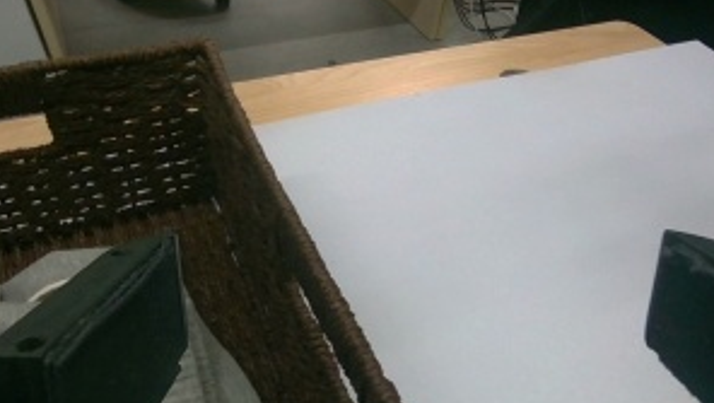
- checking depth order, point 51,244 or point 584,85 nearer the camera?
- Point 51,244.
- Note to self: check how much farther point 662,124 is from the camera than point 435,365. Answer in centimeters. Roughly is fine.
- 20 cm.
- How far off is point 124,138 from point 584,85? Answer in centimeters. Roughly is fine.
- 44 cm.
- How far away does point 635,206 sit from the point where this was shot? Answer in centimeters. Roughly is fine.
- 42 cm.
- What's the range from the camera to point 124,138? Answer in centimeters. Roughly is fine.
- 32 cm.
